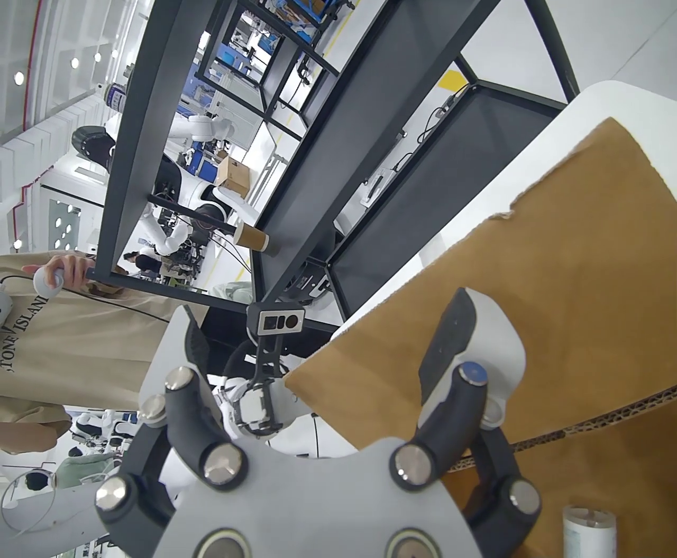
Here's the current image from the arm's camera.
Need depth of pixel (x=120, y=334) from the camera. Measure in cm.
62

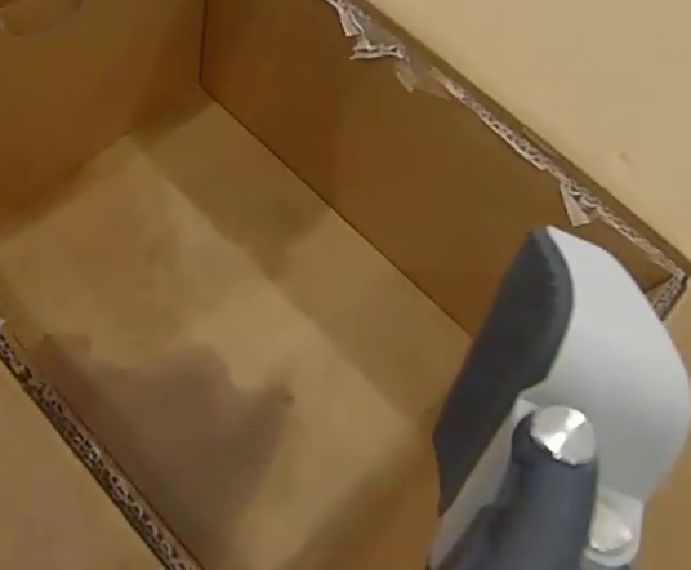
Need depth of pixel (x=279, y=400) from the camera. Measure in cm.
38

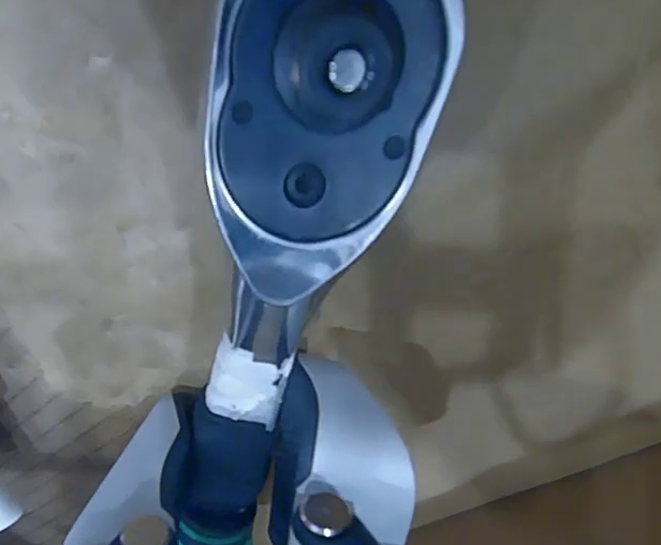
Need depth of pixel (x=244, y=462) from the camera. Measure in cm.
11

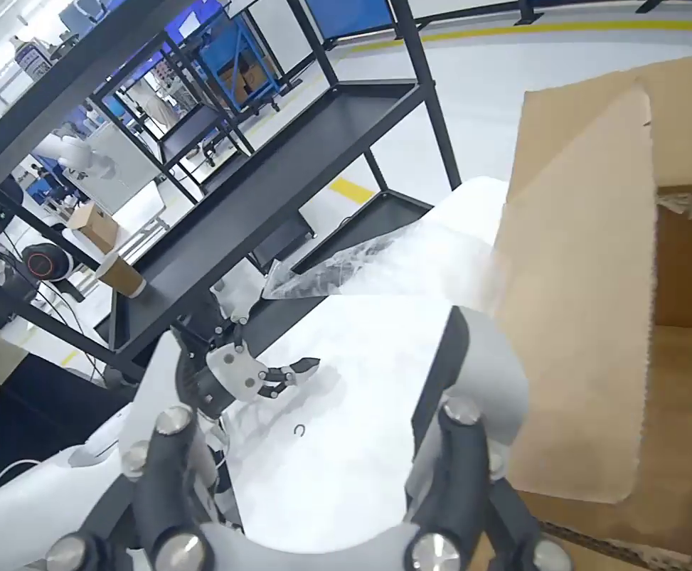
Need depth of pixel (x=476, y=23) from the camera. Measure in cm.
250

